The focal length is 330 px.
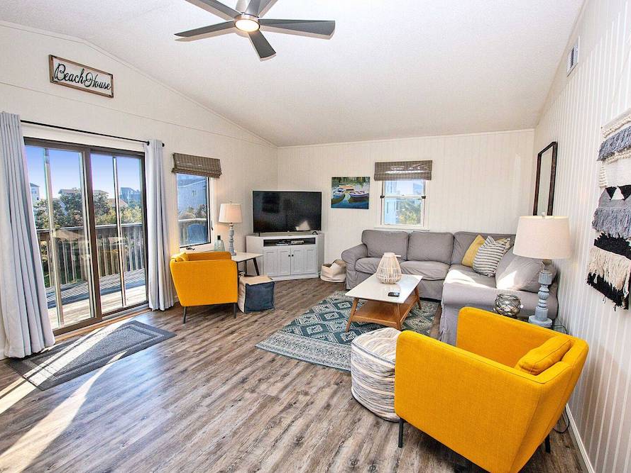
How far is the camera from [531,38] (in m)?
2.69

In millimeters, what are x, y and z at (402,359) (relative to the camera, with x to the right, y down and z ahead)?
(464, 656, 1759)

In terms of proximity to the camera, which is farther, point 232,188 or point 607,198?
point 232,188

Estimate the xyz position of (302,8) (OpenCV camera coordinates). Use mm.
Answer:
(-101, -1828, 2670)

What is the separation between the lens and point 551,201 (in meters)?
3.12

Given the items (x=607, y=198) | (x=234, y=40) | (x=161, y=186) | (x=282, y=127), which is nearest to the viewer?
(x=607, y=198)

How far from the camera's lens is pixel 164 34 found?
3.22 meters

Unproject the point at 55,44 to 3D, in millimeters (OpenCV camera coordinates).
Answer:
(-2499, -1846, 3223)

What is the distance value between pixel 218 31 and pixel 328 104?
2.32 m

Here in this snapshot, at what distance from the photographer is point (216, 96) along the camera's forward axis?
4.49m

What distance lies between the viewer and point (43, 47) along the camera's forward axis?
10.3ft

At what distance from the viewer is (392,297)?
3.26 metres

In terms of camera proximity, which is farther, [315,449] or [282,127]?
[282,127]

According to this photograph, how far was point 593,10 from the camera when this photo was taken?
2071 mm

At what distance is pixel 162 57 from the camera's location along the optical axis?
3.63 m

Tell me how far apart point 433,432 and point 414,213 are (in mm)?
4184

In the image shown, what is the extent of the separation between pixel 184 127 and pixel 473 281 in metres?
4.20

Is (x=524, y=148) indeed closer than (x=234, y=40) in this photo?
No

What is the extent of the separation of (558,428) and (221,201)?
473cm

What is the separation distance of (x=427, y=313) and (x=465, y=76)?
8.79ft

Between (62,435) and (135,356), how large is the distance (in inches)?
39.4

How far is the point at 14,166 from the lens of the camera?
293cm

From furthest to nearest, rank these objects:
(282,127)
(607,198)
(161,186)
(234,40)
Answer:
(282,127) > (161,186) > (234,40) > (607,198)
